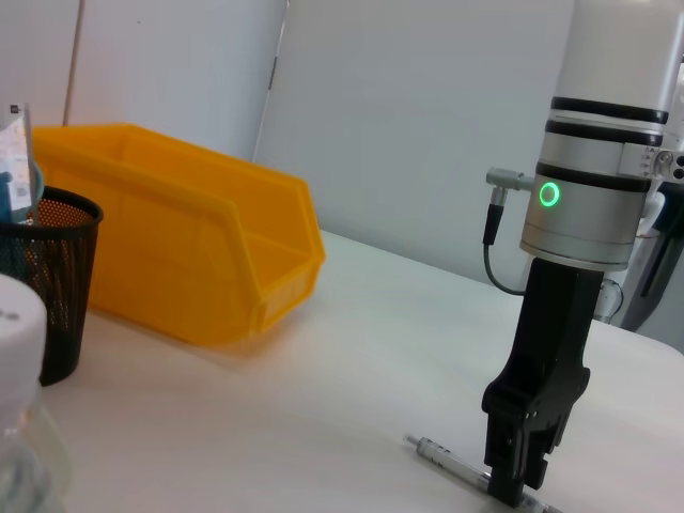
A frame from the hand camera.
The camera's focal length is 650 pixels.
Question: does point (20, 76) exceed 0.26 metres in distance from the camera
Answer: yes

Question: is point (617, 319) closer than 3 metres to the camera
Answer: yes

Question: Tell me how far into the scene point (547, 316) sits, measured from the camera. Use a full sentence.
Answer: The range from the camera to point (547, 316) is 0.351 metres.

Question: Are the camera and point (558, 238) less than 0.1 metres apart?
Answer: no

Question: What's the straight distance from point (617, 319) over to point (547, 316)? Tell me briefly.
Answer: Straight-line distance, point (617, 319) to point (547, 316): 1.817 metres.

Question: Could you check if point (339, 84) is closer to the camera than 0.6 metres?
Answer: no

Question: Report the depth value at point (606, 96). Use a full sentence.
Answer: The estimated depth of point (606, 96) from the camera is 0.320 metres.

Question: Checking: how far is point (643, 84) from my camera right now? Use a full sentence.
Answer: The camera is separated from point (643, 84) by 0.314 metres.

